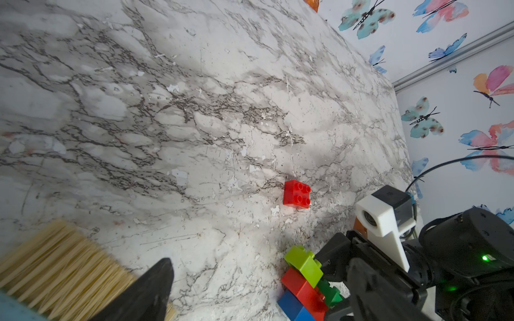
Estimate the loose red square brick near (296,194)'s real width, not how big it looks in the image. Use cm. Digits only.
3.7
Checking: how far is the blue brick near (292,306) from the green brick near (330,293)? Use cm. Digits only.
4.9
